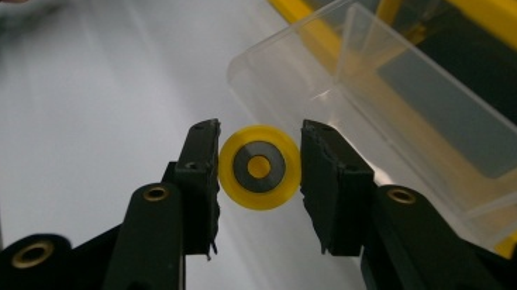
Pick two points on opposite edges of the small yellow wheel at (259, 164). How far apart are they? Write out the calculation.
True span ≈ 2.4 cm
Opposite edges: (259, 125), (259, 209)
Span in pixels = 209 - 125 = 84 px
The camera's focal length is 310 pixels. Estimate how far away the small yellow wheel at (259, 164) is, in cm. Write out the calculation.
Depth = focal length * true span / span in pixels = 310 * 2.4 / 84 = 8.9 cm
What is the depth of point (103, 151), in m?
0.26
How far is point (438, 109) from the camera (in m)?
0.15
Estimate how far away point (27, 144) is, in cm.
26.9
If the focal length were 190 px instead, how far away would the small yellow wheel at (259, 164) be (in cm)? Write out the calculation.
Depth = focal length * true span / span in pixels = 190 * 2.4 / 84 = 5.4 cm
